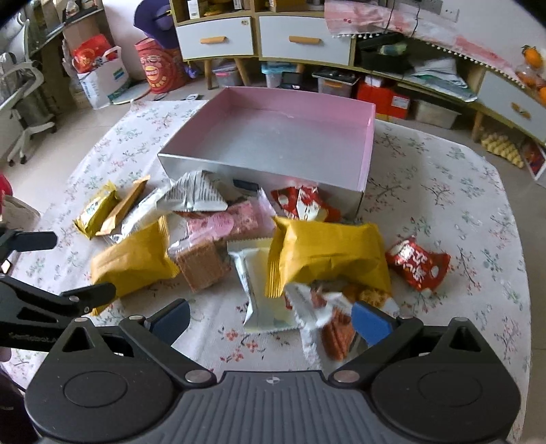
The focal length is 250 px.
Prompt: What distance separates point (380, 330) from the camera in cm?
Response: 9.6

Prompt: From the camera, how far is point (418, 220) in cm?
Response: 26.7

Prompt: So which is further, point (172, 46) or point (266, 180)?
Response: point (172, 46)

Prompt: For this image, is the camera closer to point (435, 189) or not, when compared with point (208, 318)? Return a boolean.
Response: False

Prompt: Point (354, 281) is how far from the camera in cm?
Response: 21.0

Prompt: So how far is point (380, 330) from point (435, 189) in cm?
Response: 28.5

